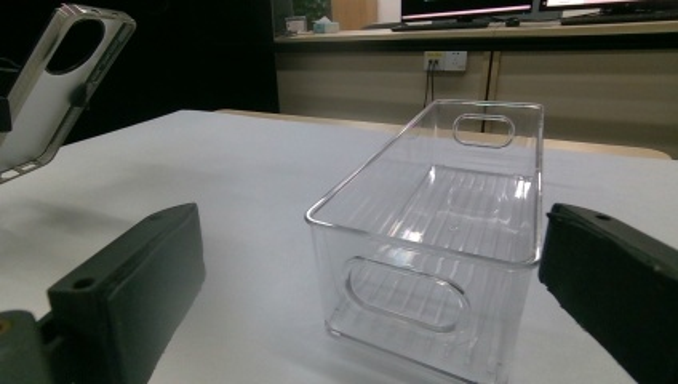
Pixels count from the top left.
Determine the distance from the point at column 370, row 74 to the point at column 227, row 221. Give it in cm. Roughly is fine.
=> 145 cm
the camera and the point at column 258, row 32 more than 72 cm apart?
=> yes
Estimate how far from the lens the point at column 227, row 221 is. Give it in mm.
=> 310 mm
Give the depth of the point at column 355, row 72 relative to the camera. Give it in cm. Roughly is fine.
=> 165 cm
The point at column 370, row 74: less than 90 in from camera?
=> yes
